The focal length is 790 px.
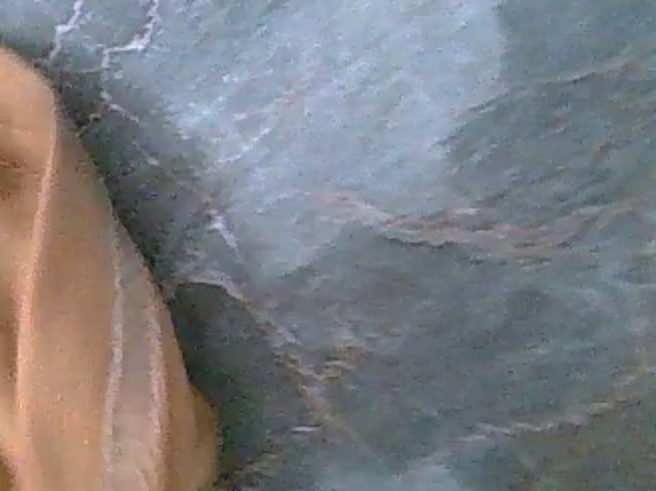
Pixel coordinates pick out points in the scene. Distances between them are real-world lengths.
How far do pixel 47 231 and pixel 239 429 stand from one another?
37 millimetres

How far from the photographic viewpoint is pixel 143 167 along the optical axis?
10.2 centimetres

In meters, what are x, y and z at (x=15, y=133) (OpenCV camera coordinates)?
(-0.042, -0.015, 0.105)

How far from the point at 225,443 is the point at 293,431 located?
1.1cm

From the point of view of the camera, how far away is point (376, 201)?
0.094 metres

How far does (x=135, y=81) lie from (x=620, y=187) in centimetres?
5.9

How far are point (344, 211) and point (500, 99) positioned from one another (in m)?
0.021

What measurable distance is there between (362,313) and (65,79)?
0.050m

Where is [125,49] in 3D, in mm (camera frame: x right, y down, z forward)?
(-26, -25, 99)

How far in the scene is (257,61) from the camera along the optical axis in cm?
9.4

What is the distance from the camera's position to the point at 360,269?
0.096 metres

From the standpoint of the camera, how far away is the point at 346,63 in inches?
3.59

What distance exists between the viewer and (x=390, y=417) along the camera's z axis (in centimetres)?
10.0

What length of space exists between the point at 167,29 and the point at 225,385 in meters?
0.047

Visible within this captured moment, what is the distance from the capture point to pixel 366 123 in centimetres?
9.2

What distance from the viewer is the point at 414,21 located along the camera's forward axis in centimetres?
8.9

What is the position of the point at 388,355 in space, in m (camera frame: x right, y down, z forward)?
(0.007, 0.014, 0.098)

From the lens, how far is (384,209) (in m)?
0.094
